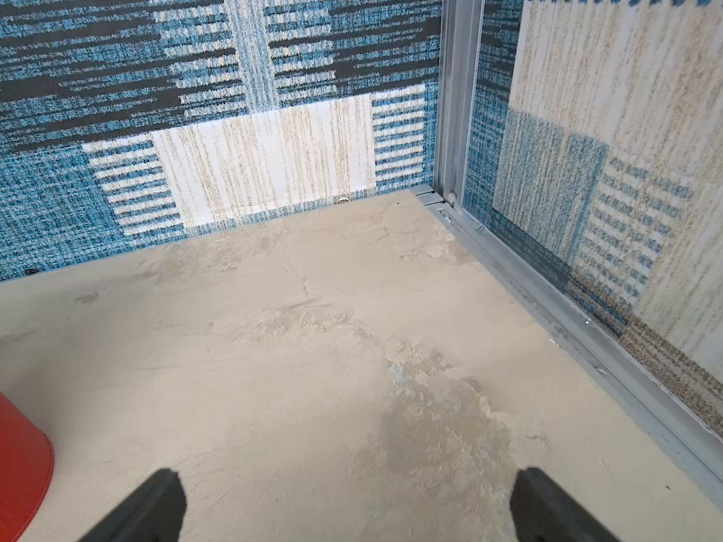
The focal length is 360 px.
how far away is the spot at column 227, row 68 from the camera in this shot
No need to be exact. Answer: Somewhere near 382 mm.
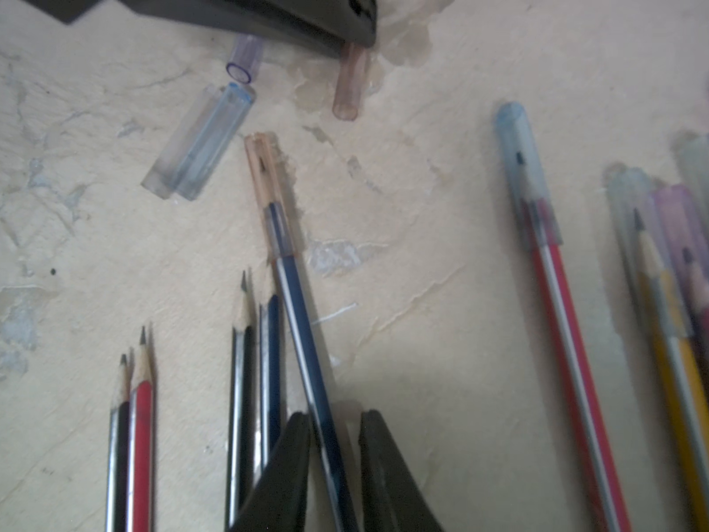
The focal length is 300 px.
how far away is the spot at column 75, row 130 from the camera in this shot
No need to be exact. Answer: Somewhere near 129 mm.
